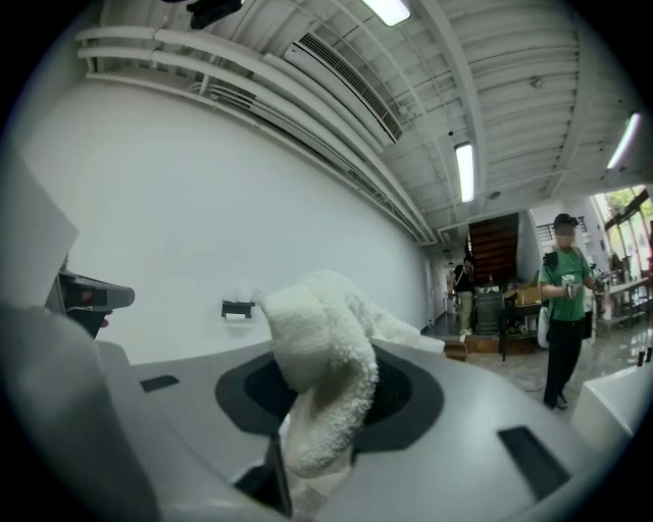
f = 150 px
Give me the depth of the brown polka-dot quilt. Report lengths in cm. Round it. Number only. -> can't see any brown polka-dot quilt
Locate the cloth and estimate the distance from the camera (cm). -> <323, 368>, 7 centimetres
